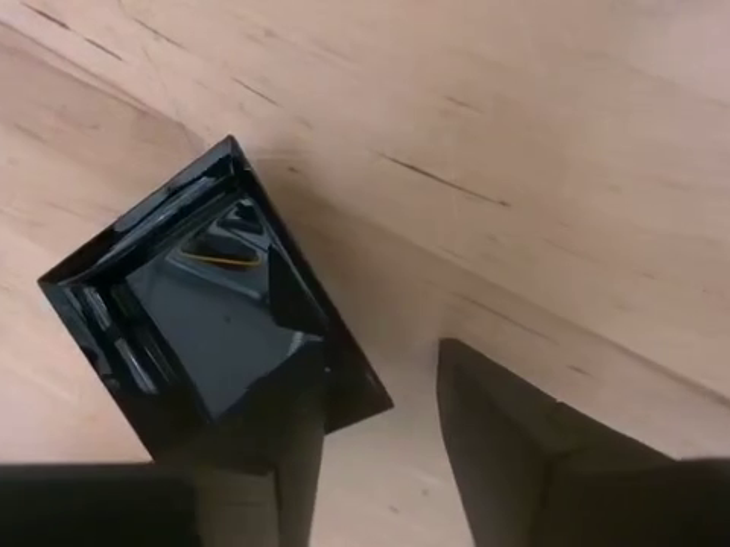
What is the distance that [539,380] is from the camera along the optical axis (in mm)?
110

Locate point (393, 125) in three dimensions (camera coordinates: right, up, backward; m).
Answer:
(0.006, 0.031, -0.104)

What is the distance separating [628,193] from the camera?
0.319ft

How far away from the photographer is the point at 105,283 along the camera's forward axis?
0.115m

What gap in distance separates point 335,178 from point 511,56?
42 millimetres

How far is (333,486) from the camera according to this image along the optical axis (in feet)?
0.423

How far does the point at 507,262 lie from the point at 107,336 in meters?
0.092

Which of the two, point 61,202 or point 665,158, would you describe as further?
point 61,202

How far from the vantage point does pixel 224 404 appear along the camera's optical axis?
0.118 meters

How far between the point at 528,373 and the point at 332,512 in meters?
0.065

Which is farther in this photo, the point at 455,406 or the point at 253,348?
the point at 253,348

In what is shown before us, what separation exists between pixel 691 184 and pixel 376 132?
6.0cm

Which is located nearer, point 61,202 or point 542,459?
point 542,459

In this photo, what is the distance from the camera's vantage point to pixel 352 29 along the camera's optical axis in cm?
10.1

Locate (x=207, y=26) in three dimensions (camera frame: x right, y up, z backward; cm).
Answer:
(-3.5, 5.5, -10.7)

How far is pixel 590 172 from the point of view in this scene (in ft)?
0.321

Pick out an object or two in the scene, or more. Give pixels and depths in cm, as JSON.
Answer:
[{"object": "small square black plate", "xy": [204, 318], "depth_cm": 11.5}]

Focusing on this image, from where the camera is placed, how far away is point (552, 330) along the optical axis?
10.7 cm
